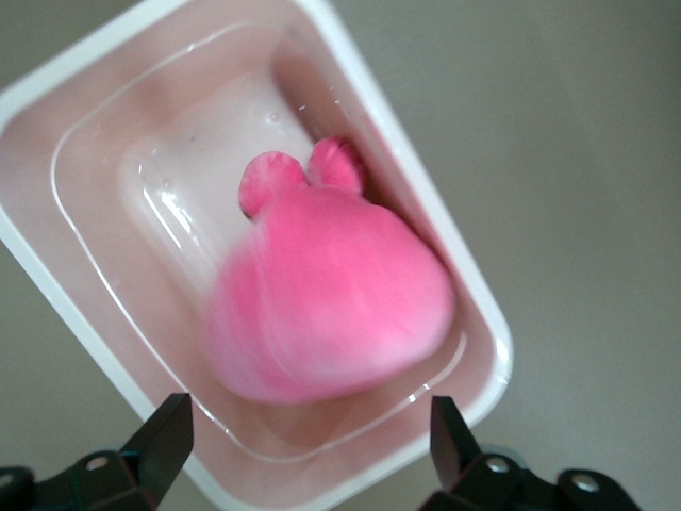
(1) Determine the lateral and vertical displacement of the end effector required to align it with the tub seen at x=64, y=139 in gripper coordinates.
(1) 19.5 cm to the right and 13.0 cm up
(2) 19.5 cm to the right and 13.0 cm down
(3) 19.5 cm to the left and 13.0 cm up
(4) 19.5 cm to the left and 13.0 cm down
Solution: 3
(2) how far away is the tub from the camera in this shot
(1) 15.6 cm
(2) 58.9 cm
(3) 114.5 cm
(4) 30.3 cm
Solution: 4
